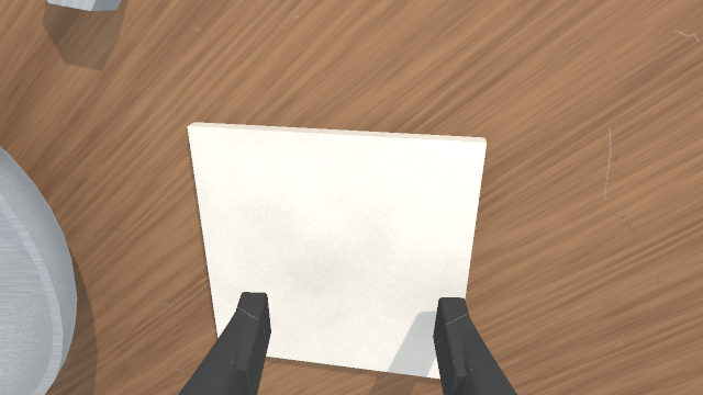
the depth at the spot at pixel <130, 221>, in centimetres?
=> Roughly 14.5 centimetres from the viewpoint.
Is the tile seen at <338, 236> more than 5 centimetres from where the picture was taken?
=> yes
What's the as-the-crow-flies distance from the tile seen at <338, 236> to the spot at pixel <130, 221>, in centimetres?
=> Somewhere around 7.0 centimetres.
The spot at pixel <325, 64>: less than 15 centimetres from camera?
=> yes
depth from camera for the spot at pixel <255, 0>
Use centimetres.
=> Somewhere near 11.1 centimetres.
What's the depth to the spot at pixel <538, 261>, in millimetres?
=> It's roughly 127 millimetres from the lens.
